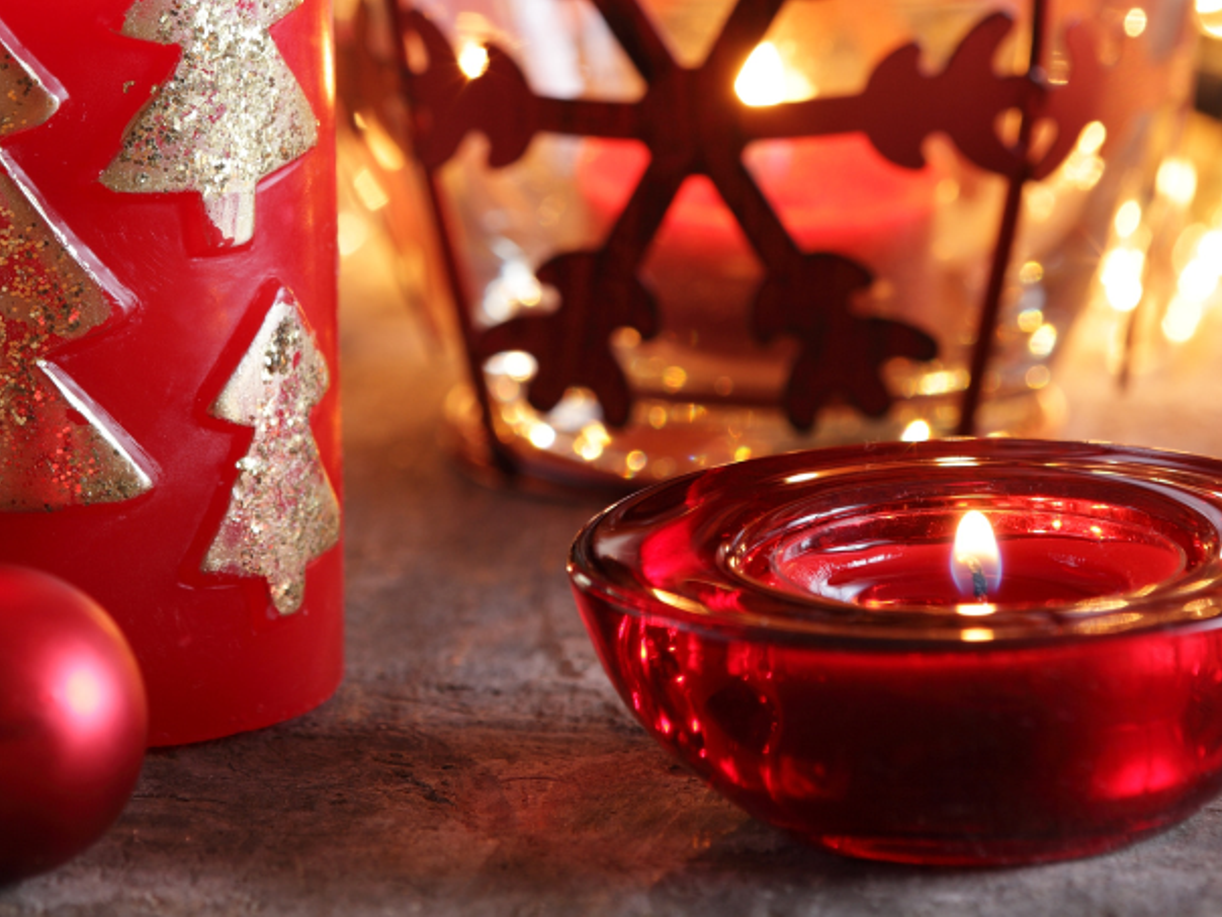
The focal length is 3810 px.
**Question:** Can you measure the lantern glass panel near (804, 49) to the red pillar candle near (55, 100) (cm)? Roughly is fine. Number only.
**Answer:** 12

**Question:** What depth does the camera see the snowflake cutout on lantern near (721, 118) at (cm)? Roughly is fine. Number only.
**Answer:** 45

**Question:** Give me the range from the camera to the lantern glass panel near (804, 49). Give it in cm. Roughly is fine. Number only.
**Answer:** 47

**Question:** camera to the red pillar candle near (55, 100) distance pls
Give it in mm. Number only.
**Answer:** 389

